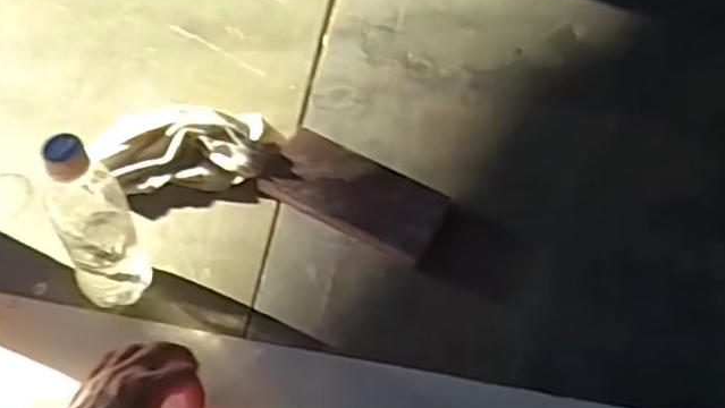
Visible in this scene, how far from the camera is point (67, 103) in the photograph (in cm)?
76.8

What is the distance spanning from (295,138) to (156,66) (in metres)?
0.198

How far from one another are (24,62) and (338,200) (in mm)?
397

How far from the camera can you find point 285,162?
0.711m

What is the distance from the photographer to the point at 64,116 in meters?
0.760

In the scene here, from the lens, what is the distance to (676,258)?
64.6cm

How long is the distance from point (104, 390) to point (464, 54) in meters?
0.549

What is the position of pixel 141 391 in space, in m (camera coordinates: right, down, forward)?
(-0.152, 0.129, 0.486)

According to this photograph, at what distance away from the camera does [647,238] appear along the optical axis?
0.692m

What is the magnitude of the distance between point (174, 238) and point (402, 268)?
8.62 inches

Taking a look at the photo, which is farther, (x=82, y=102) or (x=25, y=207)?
(x=82, y=102)

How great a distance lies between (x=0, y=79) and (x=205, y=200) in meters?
0.289

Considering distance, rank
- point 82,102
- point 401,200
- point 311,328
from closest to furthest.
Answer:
point 311,328 < point 401,200 < point 82,102

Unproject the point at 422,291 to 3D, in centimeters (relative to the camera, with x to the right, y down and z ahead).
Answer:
(5.6, 8.1, 65.8)

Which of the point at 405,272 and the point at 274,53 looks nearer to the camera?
the point at 405,272

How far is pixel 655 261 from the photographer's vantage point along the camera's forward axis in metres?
0.651

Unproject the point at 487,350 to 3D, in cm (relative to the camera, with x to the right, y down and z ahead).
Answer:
(11.6, 13.7, 66.5)

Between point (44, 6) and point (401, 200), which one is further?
point (44, 6)

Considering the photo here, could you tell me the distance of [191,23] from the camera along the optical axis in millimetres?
830

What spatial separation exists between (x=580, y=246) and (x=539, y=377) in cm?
14.4

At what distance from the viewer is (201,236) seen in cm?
67.8

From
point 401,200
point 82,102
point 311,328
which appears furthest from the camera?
point 82,102

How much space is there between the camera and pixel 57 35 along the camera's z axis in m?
0.804
